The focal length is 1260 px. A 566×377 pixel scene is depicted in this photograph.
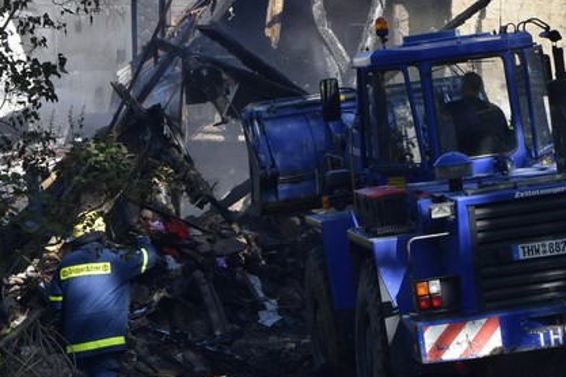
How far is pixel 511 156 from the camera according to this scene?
8.67 meters

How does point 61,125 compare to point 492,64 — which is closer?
point 492,64

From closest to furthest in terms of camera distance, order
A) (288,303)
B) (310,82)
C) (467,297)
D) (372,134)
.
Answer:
(467,297) → (372,134) → (288,303) → (310,82)

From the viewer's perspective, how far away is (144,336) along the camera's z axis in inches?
457

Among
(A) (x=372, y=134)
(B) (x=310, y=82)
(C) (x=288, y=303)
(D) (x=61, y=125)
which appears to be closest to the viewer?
(A) (x=372, y=134)

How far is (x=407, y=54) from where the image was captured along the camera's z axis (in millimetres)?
8752

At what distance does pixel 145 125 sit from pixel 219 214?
1.51 meters

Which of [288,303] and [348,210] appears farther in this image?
[288,303]

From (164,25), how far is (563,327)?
683 inches

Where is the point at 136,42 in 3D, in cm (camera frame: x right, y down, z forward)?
(-369, -368, 3177)

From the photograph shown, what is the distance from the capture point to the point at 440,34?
9.45 m

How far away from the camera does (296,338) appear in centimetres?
1227

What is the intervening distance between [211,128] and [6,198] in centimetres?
1355

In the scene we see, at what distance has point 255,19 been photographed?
906 inches

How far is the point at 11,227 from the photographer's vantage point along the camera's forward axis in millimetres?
8791

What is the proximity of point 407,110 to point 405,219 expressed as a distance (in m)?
0.88

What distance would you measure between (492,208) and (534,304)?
2.18 feet

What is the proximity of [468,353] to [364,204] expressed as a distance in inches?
65.2

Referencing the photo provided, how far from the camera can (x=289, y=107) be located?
14944mm

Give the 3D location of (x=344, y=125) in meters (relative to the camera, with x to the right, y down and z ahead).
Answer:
(0.51, -0.53, 10.45)

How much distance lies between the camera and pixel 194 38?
1977 cm

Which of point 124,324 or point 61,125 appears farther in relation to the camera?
point 61,125

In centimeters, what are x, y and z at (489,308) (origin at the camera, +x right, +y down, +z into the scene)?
(128, 75, 784)
